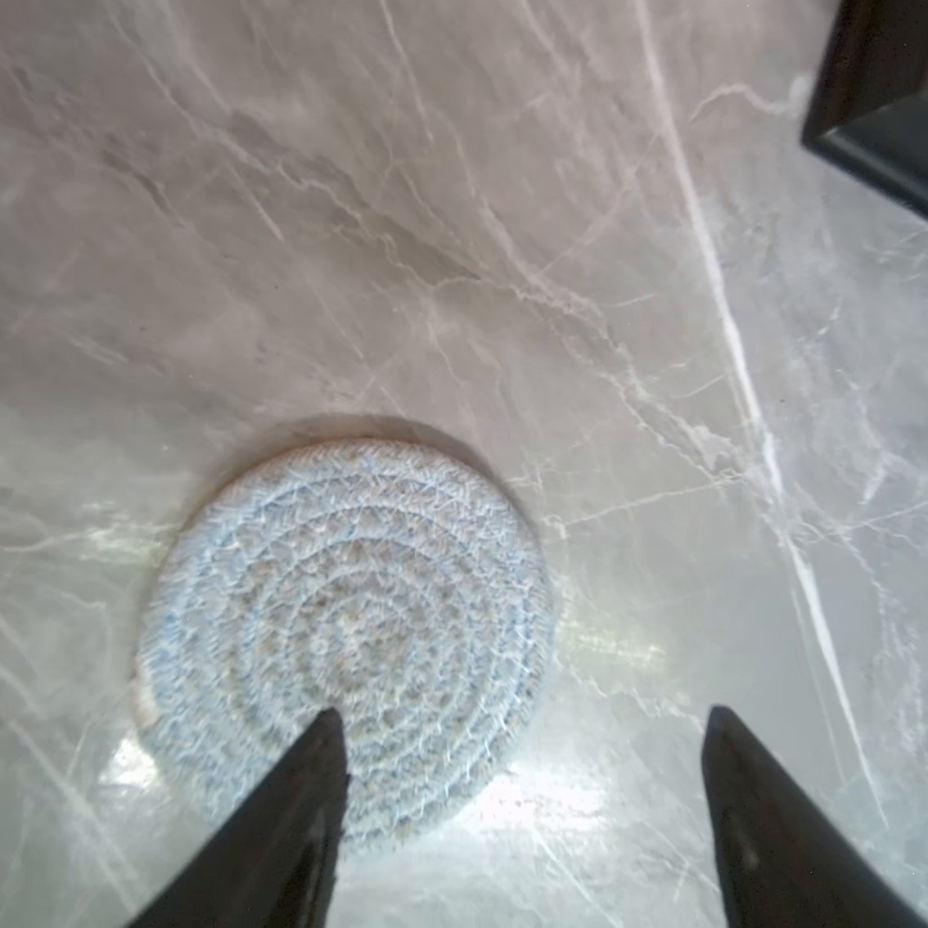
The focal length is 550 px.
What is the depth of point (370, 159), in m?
0.134
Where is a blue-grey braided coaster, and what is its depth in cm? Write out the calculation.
Location: (352, 588)
Edge pixels: (151, 600), (541, 678)
Apparent size = √((541 - 151)² + (678 - 600)²) = 398 px
Actual size ≈ 10.1 cm
Depth = focal length · actual size / apparent size = 550 · 10.1 / 398 = 14.0 cm
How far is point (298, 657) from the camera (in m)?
0.139
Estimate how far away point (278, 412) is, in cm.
13.6
